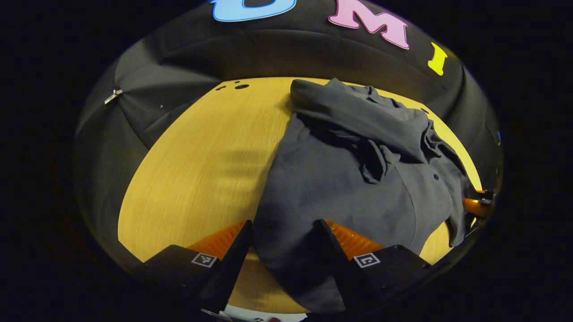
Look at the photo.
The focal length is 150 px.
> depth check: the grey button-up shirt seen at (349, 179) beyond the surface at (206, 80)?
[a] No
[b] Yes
a
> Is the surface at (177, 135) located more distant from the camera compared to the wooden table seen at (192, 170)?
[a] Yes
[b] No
a
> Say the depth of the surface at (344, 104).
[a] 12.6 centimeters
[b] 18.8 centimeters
b
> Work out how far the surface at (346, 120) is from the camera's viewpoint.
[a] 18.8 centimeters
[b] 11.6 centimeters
a
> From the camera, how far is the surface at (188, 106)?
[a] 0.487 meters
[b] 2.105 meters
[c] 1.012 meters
a
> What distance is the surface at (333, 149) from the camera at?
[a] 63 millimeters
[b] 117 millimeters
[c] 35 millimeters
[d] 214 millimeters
d
